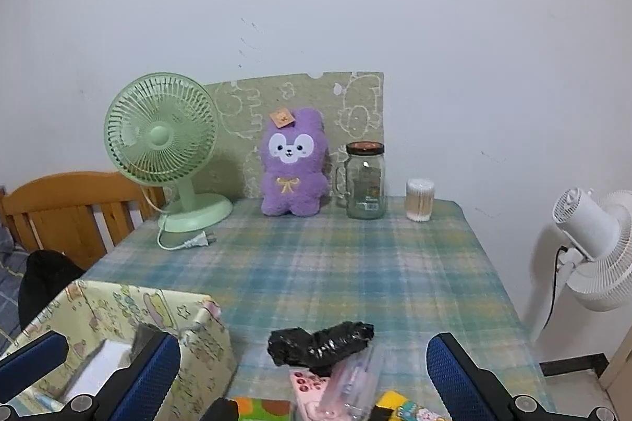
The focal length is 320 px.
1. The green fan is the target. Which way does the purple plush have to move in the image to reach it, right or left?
left
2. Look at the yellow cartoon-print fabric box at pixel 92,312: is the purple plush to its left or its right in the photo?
right
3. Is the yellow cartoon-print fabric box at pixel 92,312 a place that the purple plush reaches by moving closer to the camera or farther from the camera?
closer
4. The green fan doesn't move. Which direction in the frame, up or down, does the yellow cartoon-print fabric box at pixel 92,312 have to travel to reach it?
up
